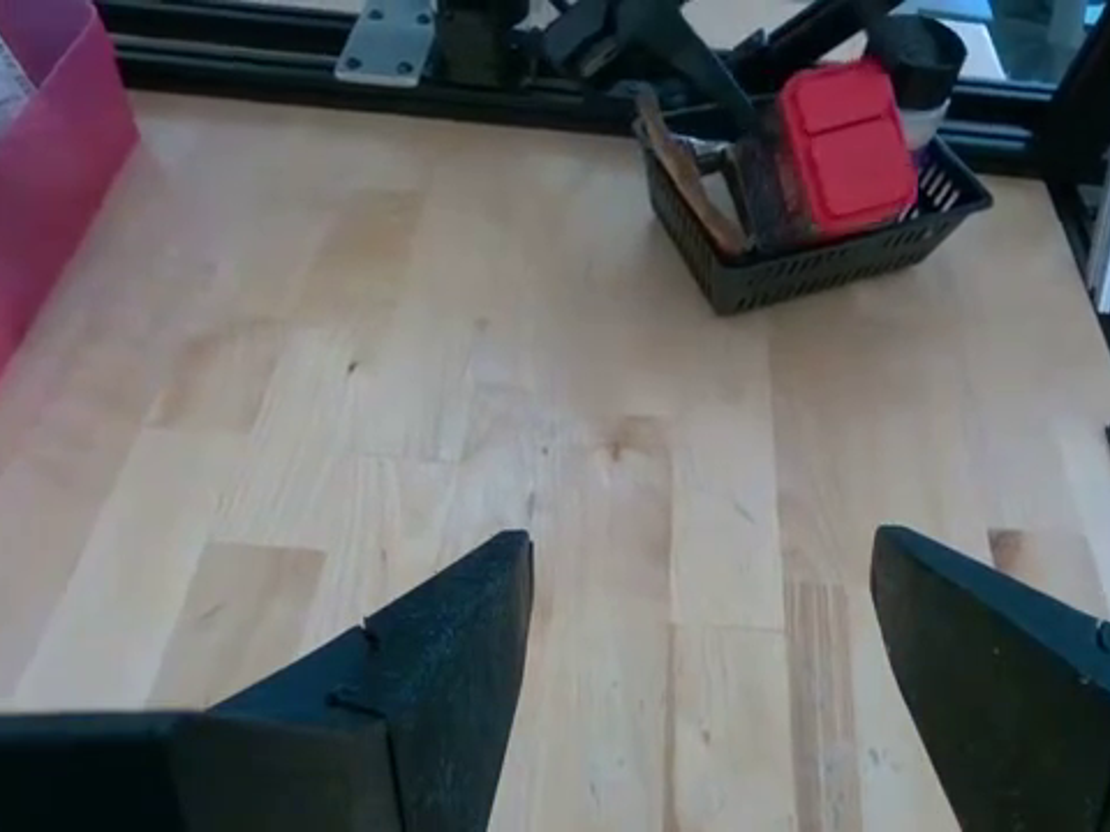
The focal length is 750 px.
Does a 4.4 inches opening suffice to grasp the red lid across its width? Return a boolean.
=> True
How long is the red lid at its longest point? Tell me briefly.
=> Roughly 2.7 inches at its longest.
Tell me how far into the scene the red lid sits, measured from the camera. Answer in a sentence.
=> The red lid sits about 12.6 inches away.
